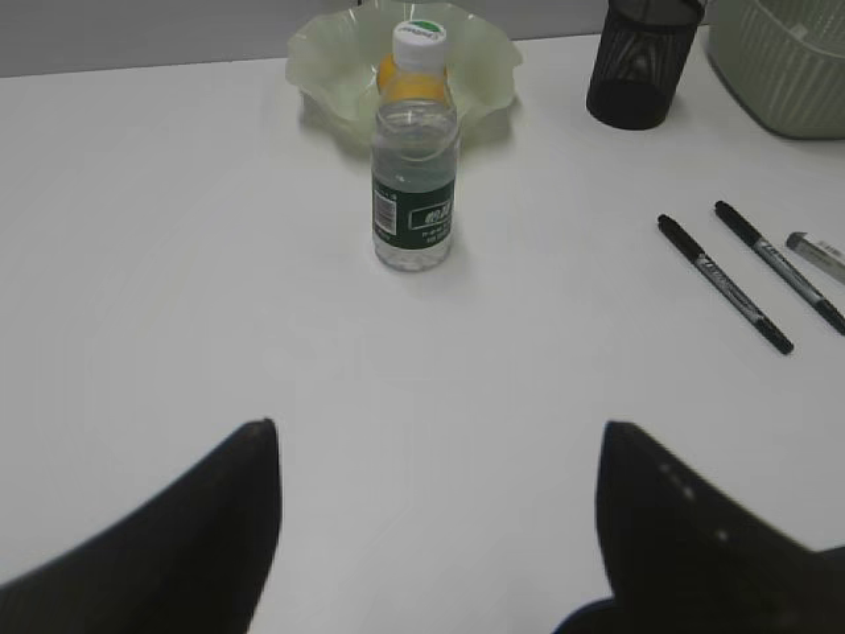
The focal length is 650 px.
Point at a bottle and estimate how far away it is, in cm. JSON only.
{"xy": [415, 139], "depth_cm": 39.8}
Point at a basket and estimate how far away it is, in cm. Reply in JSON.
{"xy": [775, 49], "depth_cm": 57.9}
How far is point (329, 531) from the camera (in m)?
0.348
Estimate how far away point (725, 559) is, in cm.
7.5
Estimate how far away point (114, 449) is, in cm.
37.5
